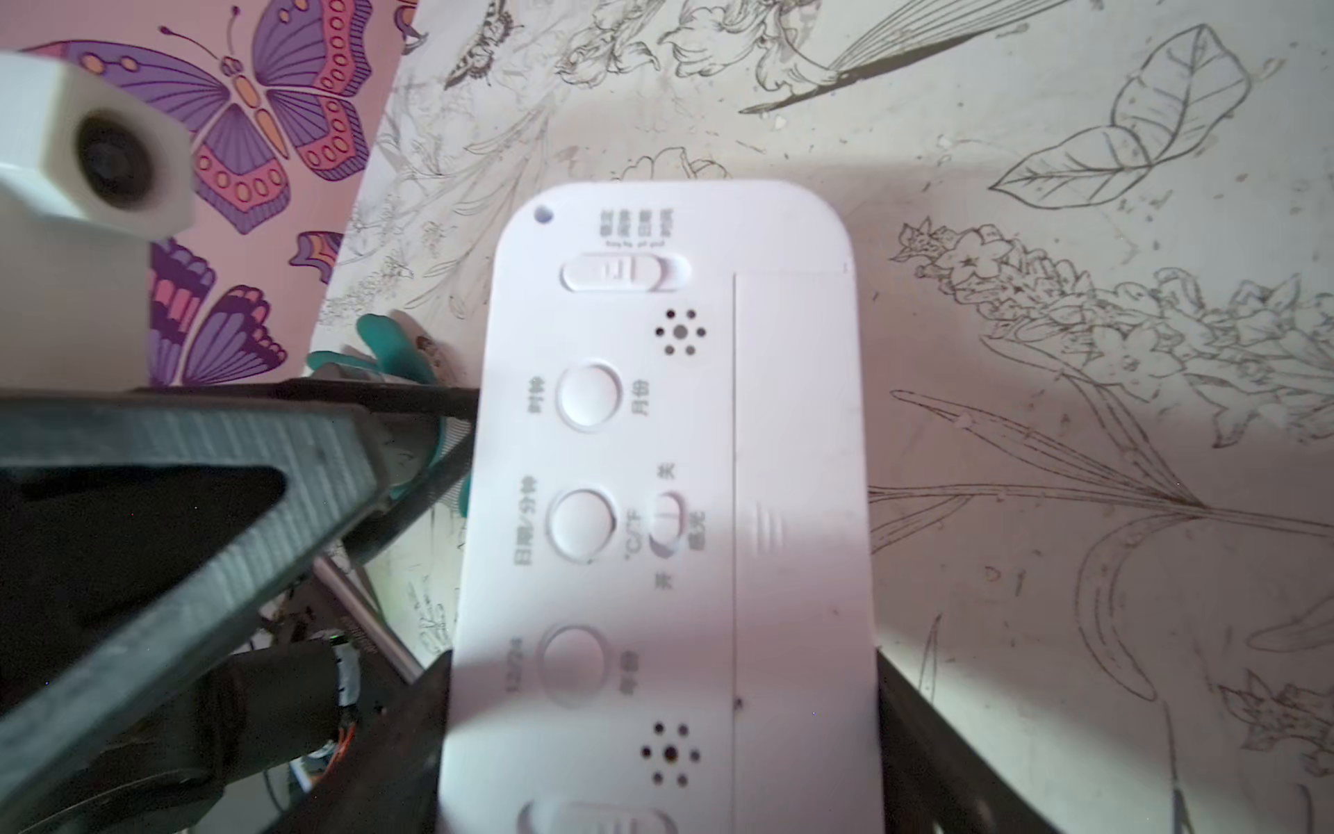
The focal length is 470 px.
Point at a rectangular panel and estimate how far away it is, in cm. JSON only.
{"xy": [793, 433], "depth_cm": 8.8}
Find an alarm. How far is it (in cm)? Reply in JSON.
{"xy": [671, 469], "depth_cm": 8.9}
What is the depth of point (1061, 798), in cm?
13.4
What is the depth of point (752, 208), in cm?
9.9
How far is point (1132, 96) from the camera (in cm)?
15.3
